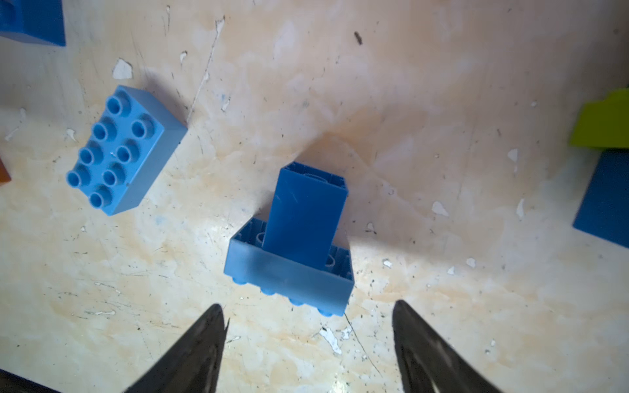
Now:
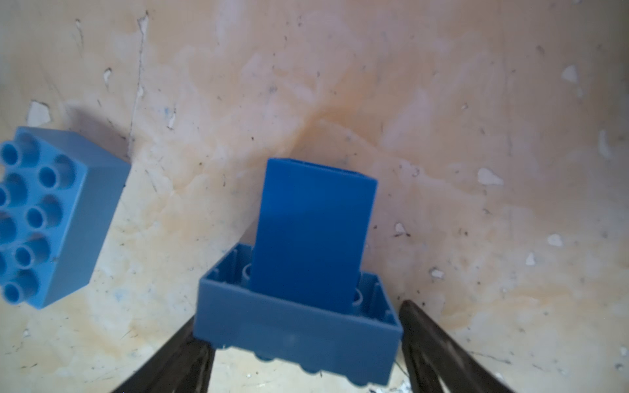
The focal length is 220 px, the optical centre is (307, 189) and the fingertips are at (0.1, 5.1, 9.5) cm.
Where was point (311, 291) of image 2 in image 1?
[300, 252]
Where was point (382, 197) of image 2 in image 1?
[363, 203]
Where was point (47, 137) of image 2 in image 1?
[136, 96]
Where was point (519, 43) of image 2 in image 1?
[486, 123]
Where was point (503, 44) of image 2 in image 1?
[475, 121]
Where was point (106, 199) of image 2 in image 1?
[166, 150]
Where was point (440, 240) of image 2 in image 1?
[395, 242]
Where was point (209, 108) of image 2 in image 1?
[255, 104]
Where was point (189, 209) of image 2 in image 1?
[224, 173]
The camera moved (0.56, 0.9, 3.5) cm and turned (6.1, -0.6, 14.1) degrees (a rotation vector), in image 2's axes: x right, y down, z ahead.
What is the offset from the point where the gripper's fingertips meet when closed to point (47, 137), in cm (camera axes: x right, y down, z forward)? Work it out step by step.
In image 1: (136, 96)
Lens distortion: small
Without the rotation = (136, 96) rotated by (-6.1, 0.6, -14.1) degrees = (130, 165)
Shift in x = 130 - 47 = 83 px
Pixels from centre = 130 - 307 = -177 px
Depth = (focal length * move right - pixels from centre * move ahead) / shift = (220 * 0.56 - (-177) * 3.5) / 83 = (123.2 - (-619.5)) / 83 = 742.7 / 83 = 8.9 cm
Right of the camera = (x - centre x) * depth / focal length = (47 - 307) * 8.9 / 220 = -10.5 cm
Down from the camera = (y - centre y) * depth / focal length = (137 - 189) * 8.9 / 220 = -2.1 cm
From the fingertips = (right, down, depth) - fingertips = (-10.5, -2.1, 8.9) - (0.1, 5.1, 9.5) = (-10.6, -7.2, -0.6) cm
Would the fingertips close on that exact spot? no
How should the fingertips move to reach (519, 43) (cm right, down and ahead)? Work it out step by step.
In image 1: (486, 123)
Lens distortion: small
Without the rotation = (486, 123) rotated by (-6.1, 0.6, -14.1) degrees = (465, 107)
Shift in y = 107 - 43 = 64 px
Pixels from centre = 107 - 189 = -82 px
Depth = (focal length * move down - pixels from centre * move ahead) / shift = (220 * 0.9 - (-82) * 3.5) / 64 = (198 - (-287)) / 64 = 485 / 64 = 7.6 cm
Right of the camera ~ 7.4 cm
Down from the camera ~ -4.7 cm
From the fingertips = (right, down, depth) - fingertips = (7.4, -4.7, 7.6) - (0.1, 5.1, 9.5) = (7.3, -9.8, -1.9) cm
Would the fingertips close on that exact spot? no
